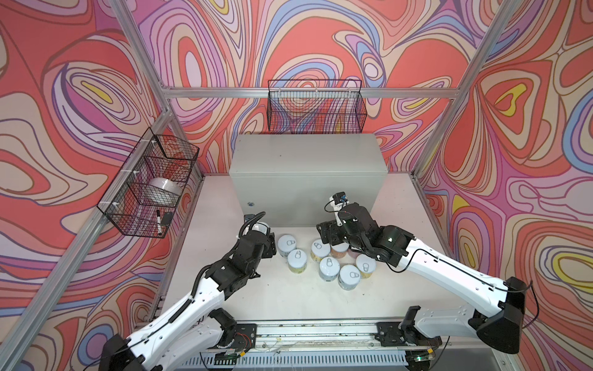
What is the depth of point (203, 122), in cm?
103.4
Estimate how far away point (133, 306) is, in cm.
76.1
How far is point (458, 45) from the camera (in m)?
0.824
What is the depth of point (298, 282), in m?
0.874
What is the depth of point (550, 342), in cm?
61.0
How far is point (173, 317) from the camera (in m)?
0.452
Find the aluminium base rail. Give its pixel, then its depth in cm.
(290, 345), 73.1 cm
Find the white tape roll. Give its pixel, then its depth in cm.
(163, 190), 71.3 cm
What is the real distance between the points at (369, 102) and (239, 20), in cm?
58.9
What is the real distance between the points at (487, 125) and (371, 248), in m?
0.689
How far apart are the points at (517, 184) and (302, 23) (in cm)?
86.1
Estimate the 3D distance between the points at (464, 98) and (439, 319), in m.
0.856
